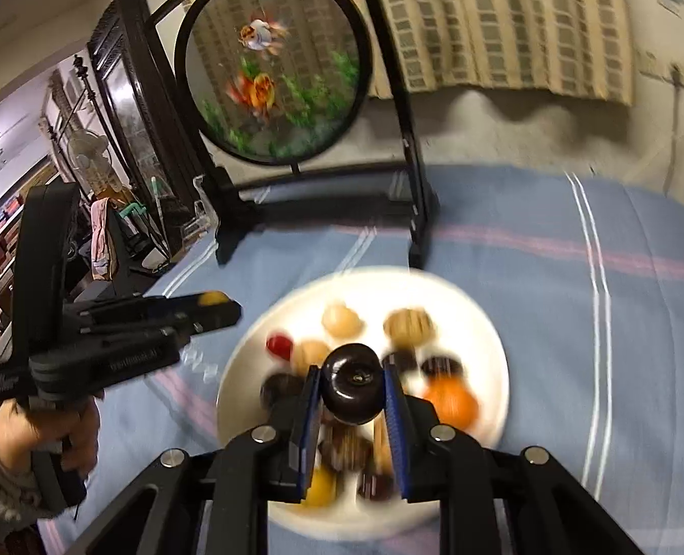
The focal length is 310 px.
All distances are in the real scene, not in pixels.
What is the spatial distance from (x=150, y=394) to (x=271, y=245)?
296 millimetres

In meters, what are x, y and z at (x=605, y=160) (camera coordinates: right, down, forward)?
(0.797, -0.379, 0.649)

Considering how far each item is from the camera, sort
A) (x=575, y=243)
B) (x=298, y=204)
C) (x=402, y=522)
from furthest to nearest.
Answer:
(x=298, y=204) > (x=575, y=243) > (x=402, y=522)

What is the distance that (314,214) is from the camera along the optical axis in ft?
1.538

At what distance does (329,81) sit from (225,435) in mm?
388

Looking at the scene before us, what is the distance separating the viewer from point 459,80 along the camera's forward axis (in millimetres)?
727

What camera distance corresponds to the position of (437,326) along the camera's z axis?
0.908 ft

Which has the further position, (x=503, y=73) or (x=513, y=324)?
(x=503, y=73)

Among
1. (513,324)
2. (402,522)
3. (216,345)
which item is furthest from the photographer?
(216,345)

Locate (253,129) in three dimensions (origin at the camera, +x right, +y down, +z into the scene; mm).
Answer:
(-127, -212, 398)

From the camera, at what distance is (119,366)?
112mm

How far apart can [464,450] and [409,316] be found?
20.2 centimetres

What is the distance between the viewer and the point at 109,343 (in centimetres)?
11.2

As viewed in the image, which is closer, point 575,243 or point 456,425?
point 456,425

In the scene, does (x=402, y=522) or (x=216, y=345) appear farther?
(x=216, y=345)

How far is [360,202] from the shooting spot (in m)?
0.422

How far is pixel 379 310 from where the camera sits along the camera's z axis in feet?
1.047

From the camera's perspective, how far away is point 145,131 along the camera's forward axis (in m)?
1.234

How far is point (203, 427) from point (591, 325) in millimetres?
403

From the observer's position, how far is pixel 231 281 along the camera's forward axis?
0.462 meters

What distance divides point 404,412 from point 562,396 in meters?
0.198

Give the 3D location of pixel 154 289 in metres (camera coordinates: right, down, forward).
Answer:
(-0.352, 0.018, 0.509)

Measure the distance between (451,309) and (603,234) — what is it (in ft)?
0.773
